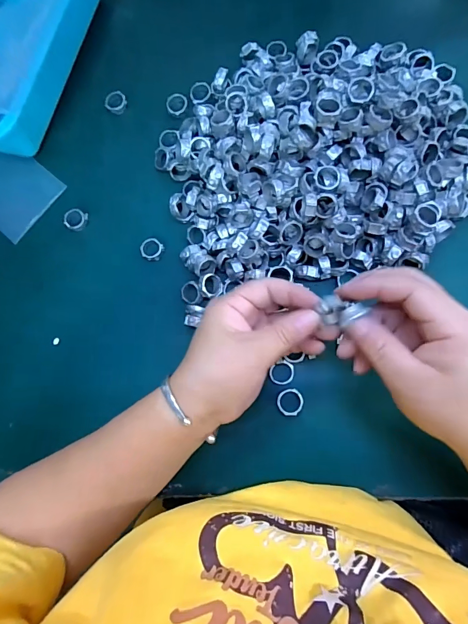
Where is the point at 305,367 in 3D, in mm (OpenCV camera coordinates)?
(62, 48, 329)

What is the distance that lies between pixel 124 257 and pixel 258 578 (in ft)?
0.942

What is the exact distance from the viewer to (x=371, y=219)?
0.322 metres

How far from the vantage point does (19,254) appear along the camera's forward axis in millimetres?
384

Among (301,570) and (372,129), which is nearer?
(301,570)

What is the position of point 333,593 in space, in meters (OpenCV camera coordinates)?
(0.051, 0.142, 0.189)

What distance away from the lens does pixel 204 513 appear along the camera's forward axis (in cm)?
21.9

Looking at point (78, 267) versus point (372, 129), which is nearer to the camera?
point (372, 129)

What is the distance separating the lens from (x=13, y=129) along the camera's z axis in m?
0.337

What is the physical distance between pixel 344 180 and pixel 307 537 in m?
0.263

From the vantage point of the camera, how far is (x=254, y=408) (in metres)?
0.329

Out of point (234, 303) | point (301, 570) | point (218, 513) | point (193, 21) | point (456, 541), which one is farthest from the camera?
point (193, 21)

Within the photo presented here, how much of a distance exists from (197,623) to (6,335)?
324mm

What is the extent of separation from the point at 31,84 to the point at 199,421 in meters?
0.329

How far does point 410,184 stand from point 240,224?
14.7cm

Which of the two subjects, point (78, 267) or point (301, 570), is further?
point (78, 267)

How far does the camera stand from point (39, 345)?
37.0 centimetres

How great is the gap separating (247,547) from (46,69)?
0.425 m

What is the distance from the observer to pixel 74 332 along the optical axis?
0.368 meters

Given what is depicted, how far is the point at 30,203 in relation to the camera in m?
0.389

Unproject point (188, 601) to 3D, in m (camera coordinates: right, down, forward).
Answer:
(-0.021, 0.130, 0.169)

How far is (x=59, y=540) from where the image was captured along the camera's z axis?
0.244 meters

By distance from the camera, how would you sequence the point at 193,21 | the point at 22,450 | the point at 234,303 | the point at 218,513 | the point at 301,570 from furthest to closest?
the point at 193,21
the point at 22,450
the point at 234,303
the point at 218,513
the point at 301,570
